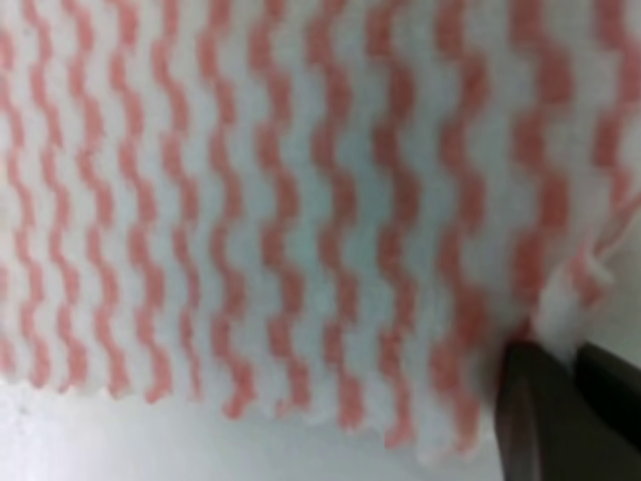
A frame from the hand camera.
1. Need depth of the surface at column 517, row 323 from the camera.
12.9 cm
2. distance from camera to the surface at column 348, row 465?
15.2 cm
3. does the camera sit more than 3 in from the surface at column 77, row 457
yes
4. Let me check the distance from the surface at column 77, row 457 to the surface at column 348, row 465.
8.5 cm
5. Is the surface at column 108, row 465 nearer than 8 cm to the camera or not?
no
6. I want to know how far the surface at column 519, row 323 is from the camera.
12.9 cm
